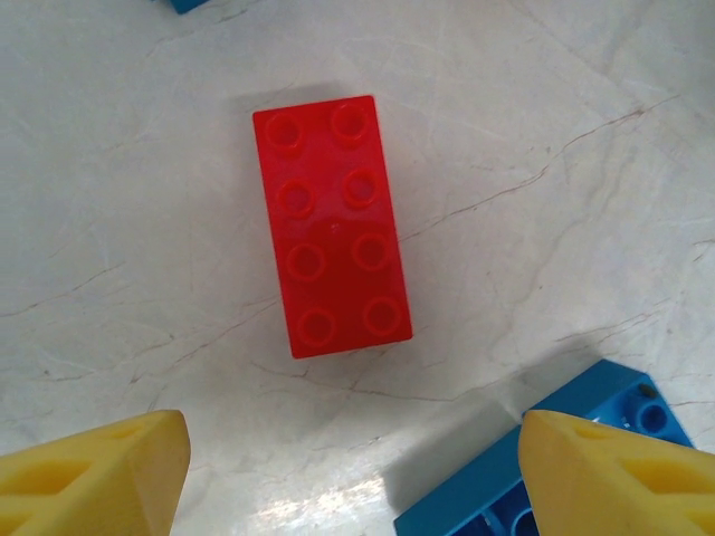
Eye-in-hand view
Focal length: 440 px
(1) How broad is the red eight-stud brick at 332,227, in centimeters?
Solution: About 3.1 centimeters
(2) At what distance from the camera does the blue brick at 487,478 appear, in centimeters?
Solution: About 11.8 centimeters
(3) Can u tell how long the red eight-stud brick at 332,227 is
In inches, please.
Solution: About 2.5 inches
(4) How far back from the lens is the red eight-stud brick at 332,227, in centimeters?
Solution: About 11.0 centimeters
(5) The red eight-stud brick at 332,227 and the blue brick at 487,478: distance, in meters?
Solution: About 0.080 meters
